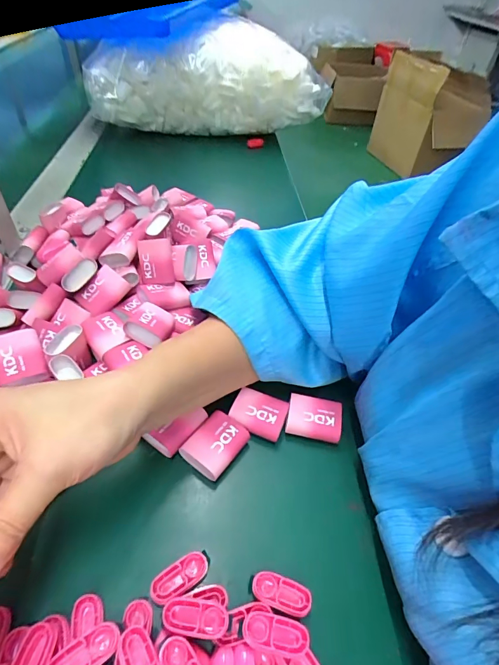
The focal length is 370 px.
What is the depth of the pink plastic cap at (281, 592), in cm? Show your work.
Opposite edges: (251, 581), (311, 606)
Actual size ≈ 3.8 cm
Size in pixels = √((311 - 251)² + (606 - 581)²) = 65 px
Distance from the camera = focal length · actual size / size in pixels = 370 · 3.8 / 65 = 21.6 cm
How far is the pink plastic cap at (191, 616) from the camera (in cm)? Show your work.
Opposite edges: (162, 613), (228, 624)
Actual size ≈ 3.5 cm
Size in pixels = √((228 - 162)² + (624 - 613)²) = 67 px
Distance from the camera = focal length · actual size / size in pixels = 370 · 3.5 / 67 = 19.3 cm
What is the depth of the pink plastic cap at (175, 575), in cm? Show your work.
Opposite edges: (150, 598), (208, 558)
Actual size ≈ 4.1 cm
Size in pixels = √((208 - 150)² + (598 - 558)²) = 70 px
Distance from the camera = focal length · actual size / size in pixels = 370 · 4.1 / 70 = 21.7 cm
